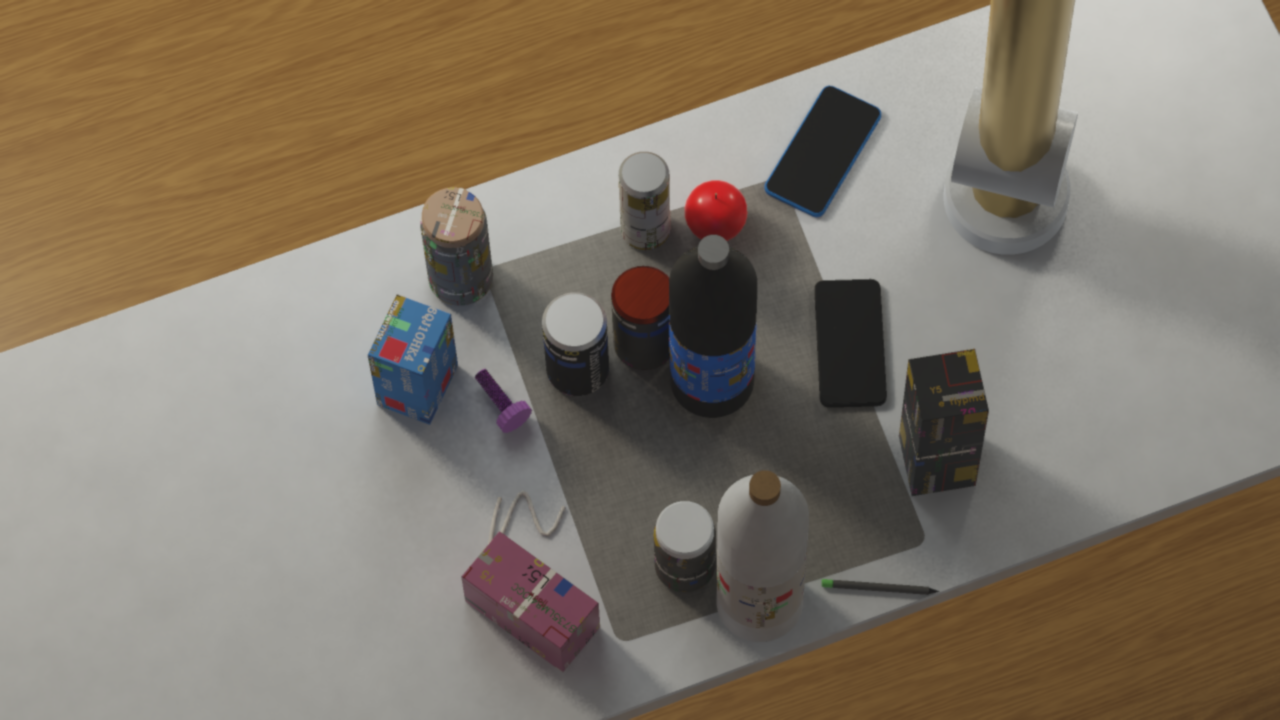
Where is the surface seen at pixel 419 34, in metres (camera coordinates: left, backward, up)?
(0.291, -4.976, 0.429)

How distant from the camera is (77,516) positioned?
3885 mm

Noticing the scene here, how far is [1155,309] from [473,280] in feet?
2.351

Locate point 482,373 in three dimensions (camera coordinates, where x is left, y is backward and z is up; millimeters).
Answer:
(163, -3917, -14)

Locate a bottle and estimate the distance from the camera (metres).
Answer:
[712, 328], 3.719 metres

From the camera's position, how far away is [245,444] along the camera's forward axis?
12.847ft

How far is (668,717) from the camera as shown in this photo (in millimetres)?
4581

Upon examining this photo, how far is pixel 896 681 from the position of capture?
4.597m

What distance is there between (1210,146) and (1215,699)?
841 millimetres

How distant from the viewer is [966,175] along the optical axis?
388.8cm

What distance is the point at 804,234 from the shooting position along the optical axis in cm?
400.6

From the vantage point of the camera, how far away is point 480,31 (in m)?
4.976

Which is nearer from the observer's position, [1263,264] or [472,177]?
[1263,264]

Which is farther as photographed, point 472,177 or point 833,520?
point 472,177

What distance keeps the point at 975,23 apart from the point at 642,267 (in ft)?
1.701

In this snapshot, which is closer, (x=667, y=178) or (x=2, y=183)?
(x=667, y=178)

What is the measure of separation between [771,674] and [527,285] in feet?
2.688

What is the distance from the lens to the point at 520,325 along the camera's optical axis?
3.967m
